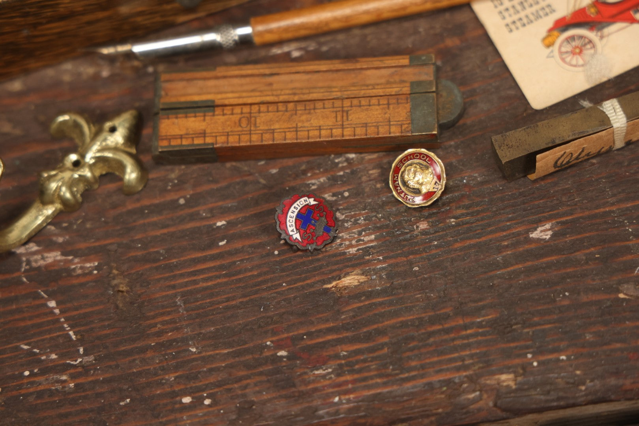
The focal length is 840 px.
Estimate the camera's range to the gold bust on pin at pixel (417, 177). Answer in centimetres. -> I'd estimate 22.1 cm.
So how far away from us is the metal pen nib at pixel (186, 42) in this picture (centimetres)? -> Maybe 23.9 cm.
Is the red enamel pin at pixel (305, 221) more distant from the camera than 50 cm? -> No.
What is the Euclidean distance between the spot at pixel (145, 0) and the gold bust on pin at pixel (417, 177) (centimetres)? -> Roughly 8.9 cm in a straight line.
